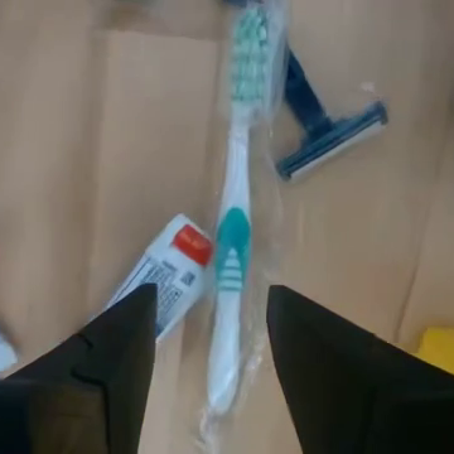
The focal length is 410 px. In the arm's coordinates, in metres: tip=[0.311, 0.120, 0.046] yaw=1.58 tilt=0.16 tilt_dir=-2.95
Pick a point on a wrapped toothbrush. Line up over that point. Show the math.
Wrapped toothbrush: pixel (231, 246)
Going straight down, the gripper lands at: (214, 254)
Error right in the image ~ 0.006 m
Error up in the image ~ 0.003 m
Image right, in the arm's axes = (cos(yaw), sin(yaw)) = (cos(1.58), sin(1.58)) = (-0.009, 1.000)
Image up, in the arm's axes = (-sin(yaw), cos(yaw)) = (-1.000, -0.009)
Move = error right * image right + error up * image up = 0.006 * (-0.009, 1.000) + 0.003 * (-1.000, -0.009) = (-0.003, 0.006) m
Goal = tip + move = (0.311, 0.120) + (-0.003, 0.006) = (0.308, 0.126) m
Length of the move = sqrt((-0.003)**2 + 0.006**2) = 0.007 m
Lined up before moving (within 0.02 m)? 0.007 < 0.02, so yes
